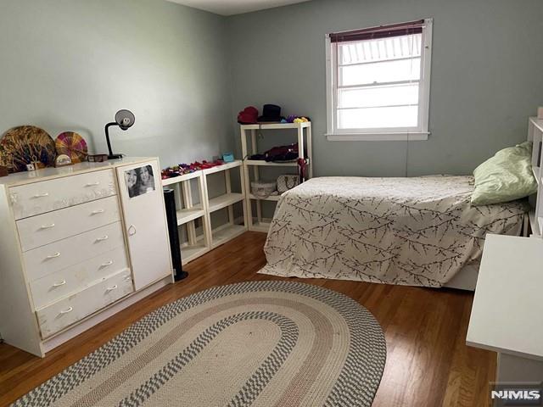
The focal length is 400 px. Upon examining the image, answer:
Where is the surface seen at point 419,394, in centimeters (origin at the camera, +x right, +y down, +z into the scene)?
(70, 90, 190)

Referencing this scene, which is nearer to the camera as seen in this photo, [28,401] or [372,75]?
[28,401]

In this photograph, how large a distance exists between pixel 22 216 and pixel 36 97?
0.92 m

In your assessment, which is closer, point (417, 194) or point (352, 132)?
point (417, 194)

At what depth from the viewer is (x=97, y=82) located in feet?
10.1

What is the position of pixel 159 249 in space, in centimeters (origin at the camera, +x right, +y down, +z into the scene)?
(-87, 36, 314)

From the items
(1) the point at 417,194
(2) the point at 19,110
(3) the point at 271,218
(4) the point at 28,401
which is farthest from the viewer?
(3) the point at 271,218

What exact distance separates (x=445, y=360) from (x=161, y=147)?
111 inches

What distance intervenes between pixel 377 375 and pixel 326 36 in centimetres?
313

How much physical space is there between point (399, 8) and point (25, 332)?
3790 mm

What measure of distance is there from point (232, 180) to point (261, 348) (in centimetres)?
270

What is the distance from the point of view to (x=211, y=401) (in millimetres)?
1906

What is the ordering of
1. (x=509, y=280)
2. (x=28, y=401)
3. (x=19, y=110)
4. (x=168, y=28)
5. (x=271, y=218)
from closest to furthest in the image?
(x=509, y=280) < (x=28, y=401) < (x=19, y=110) < (x=168, y=28) < (x=271, y=218)

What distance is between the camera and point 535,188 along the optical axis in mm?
2537

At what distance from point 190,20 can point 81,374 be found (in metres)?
3.23

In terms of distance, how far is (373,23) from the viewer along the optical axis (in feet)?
12.1

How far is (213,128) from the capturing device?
4336mm

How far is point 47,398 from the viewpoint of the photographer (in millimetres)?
2012

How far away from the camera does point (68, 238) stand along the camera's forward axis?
2457mm

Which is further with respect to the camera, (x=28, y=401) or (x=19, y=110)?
(x=19, y=110)

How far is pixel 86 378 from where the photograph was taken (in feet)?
7.01

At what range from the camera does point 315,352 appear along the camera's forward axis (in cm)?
224

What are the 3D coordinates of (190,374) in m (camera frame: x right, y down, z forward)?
(-0.42, 0.89, 2.11)
